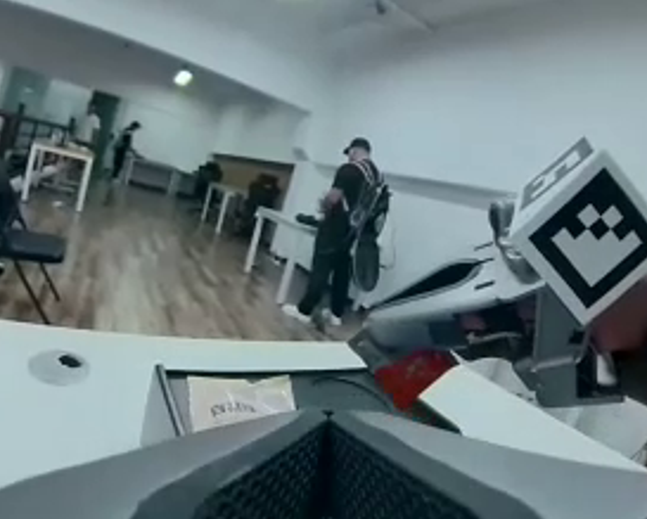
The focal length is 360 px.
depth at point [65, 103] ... 14 feet
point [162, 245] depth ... 12 feet
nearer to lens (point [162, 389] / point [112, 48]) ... point [162, 389]
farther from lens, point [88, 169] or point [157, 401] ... point [88, 169]
